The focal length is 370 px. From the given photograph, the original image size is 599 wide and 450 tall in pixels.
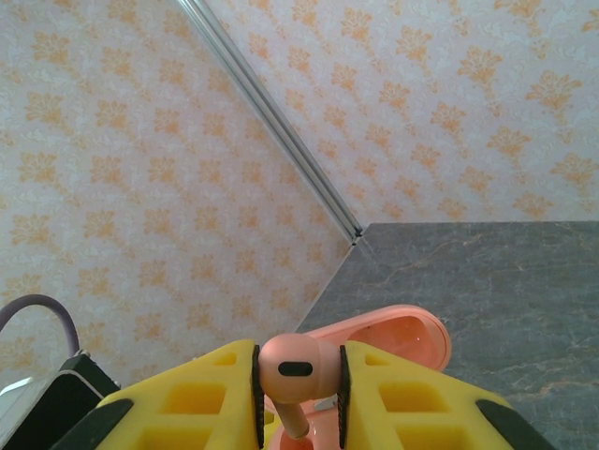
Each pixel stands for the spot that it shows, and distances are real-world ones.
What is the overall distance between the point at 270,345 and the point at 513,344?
1.644 feet

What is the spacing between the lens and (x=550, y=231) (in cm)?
57.3

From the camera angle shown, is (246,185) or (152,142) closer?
(152,142)

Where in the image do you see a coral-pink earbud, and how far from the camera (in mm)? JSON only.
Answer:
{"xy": [298, 368], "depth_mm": 80}

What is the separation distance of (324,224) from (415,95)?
16.17 inches

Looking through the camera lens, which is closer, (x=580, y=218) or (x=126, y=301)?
(x=580, y=218)

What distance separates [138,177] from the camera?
647 millimetres

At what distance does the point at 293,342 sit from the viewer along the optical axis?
83 millimetres

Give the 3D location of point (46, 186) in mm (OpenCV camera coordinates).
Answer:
(-400, -56, 564)

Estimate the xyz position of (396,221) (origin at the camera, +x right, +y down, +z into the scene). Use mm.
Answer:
(212, 0, 835)

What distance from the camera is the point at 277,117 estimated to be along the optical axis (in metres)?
0.798

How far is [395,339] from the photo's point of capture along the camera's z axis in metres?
0.105

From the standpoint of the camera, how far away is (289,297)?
0.841 meters

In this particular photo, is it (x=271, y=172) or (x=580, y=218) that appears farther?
(x=271, y=172)

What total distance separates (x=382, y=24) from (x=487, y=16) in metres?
0.143

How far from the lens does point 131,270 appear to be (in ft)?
2.093

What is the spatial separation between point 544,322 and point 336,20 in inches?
20.59

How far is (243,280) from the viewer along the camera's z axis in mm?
771
